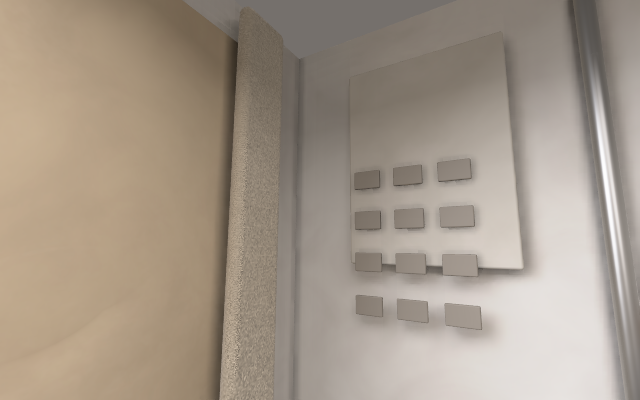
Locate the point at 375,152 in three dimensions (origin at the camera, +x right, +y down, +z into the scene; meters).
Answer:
(0.249, -0.213, 1.377)

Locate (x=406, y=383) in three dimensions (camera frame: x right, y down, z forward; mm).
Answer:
(352, 746, 1246)

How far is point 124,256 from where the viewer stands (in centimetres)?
85.3

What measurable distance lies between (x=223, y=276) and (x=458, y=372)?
95.6cm

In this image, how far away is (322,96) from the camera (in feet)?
5.437

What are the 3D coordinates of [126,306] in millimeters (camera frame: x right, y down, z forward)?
(-535, 295, 848)

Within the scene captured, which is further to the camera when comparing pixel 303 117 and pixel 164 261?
pixel 303 117

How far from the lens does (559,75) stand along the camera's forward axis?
1118 mm

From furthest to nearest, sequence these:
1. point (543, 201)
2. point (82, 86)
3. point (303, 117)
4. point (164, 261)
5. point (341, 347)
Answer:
point (303, 117)
point (341, 347)
point (543, 201)
point (164, 261)
point (82, 86)

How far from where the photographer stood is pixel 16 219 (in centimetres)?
67.0

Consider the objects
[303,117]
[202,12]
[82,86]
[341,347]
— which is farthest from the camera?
[303,117]

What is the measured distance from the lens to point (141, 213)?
2.959 ft

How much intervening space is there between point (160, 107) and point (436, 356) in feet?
4.412

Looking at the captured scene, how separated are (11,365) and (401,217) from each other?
1195 mm

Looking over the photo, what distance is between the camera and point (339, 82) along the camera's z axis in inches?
63.48

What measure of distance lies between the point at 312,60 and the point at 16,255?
1.525 metres

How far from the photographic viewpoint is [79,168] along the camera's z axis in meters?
0.777

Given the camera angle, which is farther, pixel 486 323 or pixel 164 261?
pixel 486 323

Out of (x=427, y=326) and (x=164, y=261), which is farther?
(x=427, y=326)

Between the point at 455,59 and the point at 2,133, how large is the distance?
1.435 metres

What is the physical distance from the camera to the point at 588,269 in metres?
1.006

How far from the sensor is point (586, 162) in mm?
1045

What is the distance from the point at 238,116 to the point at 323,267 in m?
0.807
